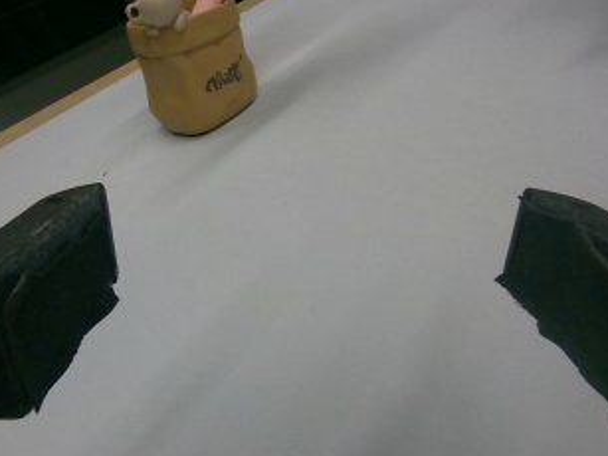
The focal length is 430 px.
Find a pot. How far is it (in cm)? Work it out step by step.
Pixel: (197, 68)
Endpoints: (142, 67), (241, 41)
Apparent size = √((241 − 142)² + (67 − 41)²) = 102 px
Physical size ≈ 7.2 cm
Distance = focal length × physical size ÷ apparent size = 430 × 7.2 ÷ 102 = 30.4 cm
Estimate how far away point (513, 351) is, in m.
0.151
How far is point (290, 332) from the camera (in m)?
0.177
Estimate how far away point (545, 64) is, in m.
0.292
